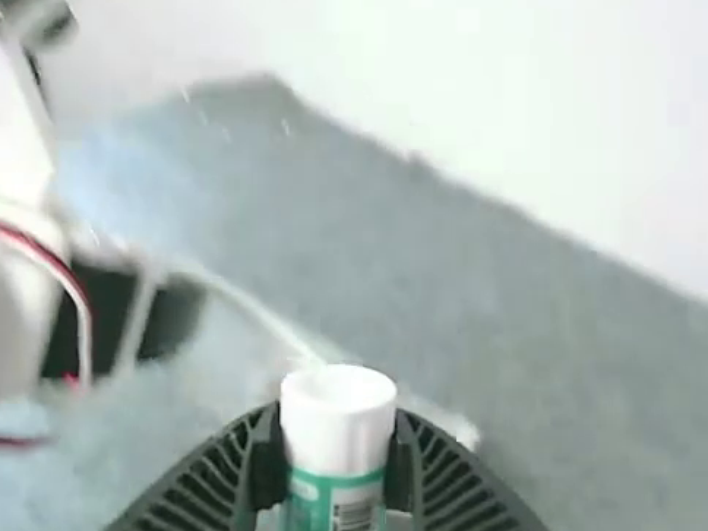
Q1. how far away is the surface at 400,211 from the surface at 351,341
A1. about 16.8 cm

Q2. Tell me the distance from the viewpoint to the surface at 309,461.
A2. about 11.5 cm

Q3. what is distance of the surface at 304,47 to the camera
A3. about 74.9 cm

